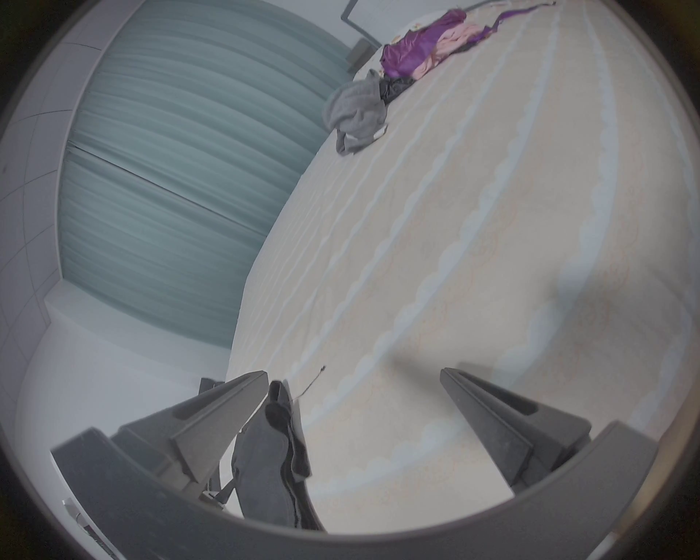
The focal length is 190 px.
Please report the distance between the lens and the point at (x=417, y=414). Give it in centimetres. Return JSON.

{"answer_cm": 10.3}

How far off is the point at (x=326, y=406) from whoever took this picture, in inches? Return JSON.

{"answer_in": 6.7}

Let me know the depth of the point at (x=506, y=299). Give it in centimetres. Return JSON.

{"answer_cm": 8.9}

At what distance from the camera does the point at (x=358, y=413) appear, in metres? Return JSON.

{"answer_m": 0.138}

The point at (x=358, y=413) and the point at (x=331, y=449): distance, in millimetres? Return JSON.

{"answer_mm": 54}

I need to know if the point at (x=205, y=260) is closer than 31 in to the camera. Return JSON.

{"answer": false}

